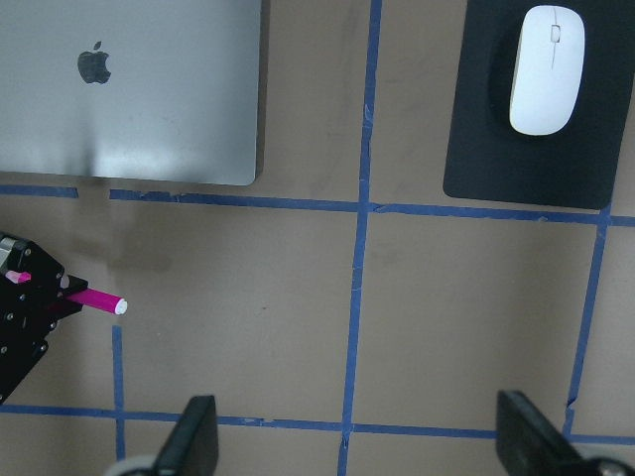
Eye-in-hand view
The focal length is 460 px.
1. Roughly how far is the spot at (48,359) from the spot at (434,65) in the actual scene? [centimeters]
Around 49.2 centimeters
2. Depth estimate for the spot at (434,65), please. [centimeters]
Around 42.9 centimeters
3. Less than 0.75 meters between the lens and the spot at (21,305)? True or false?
True
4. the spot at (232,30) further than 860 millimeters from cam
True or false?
False
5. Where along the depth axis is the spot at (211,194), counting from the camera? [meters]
Around 0.453 meters
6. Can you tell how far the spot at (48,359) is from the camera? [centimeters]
Around 48.8 centimeters
